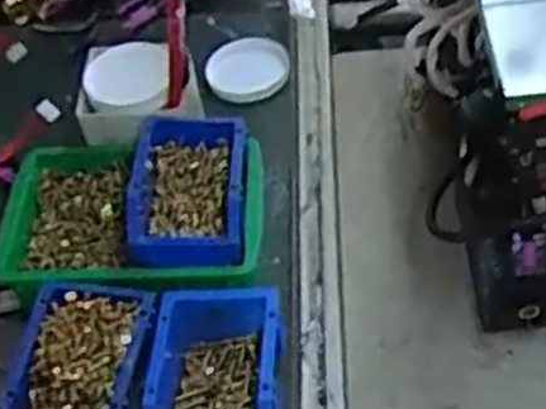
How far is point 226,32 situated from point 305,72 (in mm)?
137

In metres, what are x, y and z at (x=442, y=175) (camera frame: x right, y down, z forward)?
(0.187, -0.033, 0.961)

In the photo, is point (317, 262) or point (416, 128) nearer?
point (317, 262)

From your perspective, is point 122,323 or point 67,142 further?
point 67,142

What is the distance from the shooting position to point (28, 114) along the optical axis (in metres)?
1.05

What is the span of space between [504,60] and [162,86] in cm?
39.3

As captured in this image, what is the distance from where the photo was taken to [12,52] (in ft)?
3.63

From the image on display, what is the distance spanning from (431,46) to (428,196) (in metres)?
0.19

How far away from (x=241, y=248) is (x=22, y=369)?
0.720ft

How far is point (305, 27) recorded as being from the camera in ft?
4.09

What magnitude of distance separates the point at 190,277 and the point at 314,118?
0.34 meters

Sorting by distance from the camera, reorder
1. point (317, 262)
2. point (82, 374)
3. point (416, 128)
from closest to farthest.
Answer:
point (82, 374) < point (317, 262) < point (416, 128)

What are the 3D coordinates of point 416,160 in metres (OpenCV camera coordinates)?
(0.167, -0.052, 1.027)

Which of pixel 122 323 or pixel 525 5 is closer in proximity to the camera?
pixel 525 5

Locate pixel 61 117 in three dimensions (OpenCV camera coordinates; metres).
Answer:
(-0.228, -0.093, 1.021)

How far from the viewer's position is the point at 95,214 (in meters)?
0.93

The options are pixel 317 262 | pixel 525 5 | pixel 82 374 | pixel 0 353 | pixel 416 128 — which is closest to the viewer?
pixel 525 5

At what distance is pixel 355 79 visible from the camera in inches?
46.33

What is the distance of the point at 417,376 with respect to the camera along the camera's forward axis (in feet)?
2.71

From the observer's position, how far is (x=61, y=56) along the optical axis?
3.714ft

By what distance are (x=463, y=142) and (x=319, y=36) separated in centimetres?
35.6

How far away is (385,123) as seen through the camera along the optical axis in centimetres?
109.4

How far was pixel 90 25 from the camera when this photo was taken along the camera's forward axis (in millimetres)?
1196
